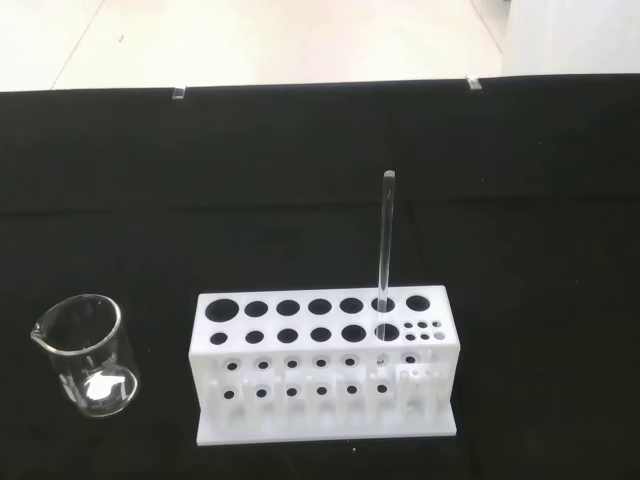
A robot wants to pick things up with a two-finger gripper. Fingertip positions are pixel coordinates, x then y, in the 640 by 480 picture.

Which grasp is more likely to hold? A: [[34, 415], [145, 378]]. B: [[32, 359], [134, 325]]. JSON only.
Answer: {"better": "B", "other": "misses"}

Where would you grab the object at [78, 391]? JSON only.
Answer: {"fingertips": [[32, 366], [135, 323]]}

